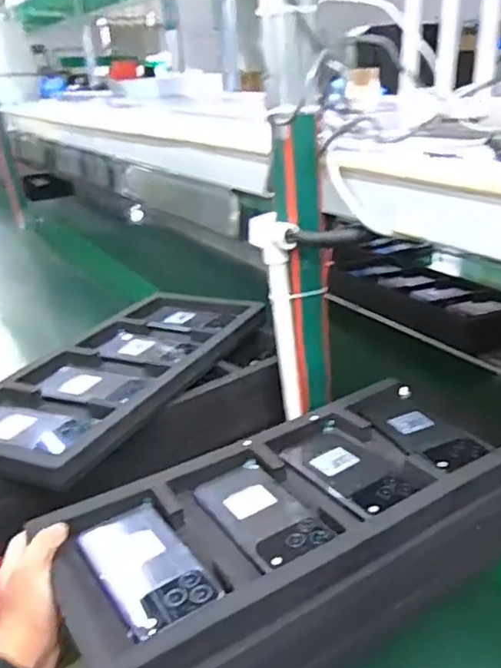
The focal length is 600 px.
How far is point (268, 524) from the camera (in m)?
0.568
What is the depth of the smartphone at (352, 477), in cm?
62.4
